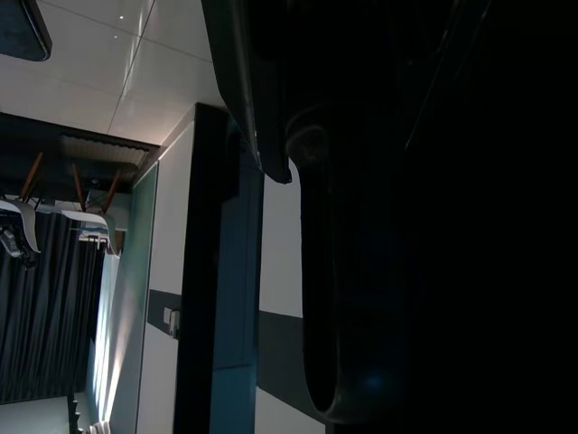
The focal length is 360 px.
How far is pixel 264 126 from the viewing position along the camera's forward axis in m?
0.070
